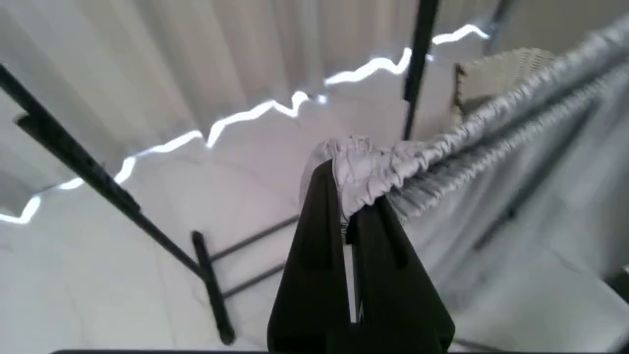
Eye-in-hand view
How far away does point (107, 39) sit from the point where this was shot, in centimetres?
101.9 cm
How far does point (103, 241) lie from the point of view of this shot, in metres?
1.164 m
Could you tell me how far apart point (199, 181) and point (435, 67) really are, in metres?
1.277 m
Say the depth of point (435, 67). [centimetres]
162.1 cm
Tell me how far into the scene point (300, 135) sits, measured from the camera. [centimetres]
141.1 cm
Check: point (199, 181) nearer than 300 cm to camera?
yes
